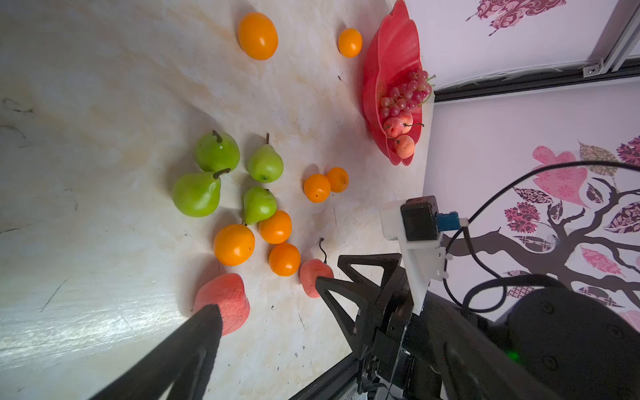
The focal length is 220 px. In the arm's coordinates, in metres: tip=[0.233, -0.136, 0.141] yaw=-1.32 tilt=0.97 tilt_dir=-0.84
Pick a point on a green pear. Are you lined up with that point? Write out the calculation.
Green pear: pixel (265, 167)
Where the gripper would land, going straight down: (185, 252)
Error right in the image ≈ 0.057 m
Error up in the image ≈ 0.062 m
Image right, in the arm's axes = (cos(yaw), sin(yaw)) = (cos(-1.32), sin(-1.32)) = (0.248, -0.969)
Image up, in the arm's axes = (-sin(yaw), cos(yaw)) = (0.969, 0.248)
Move = error right × image right + error up × image up = 0.057 × (0.248, -0.969) + 0.062 × (0.969, 0.248) = (0.074, -0.040) m
Target = tip + move = (0.233, -0.136) + (0.074, -0.040) = (0.307, -0.176) m
Distance to move = √(0.074² + (-0.040)²) = 0.084 m
Lined up (within 0.02 m)? 0.084 ≥ 0.02, so no
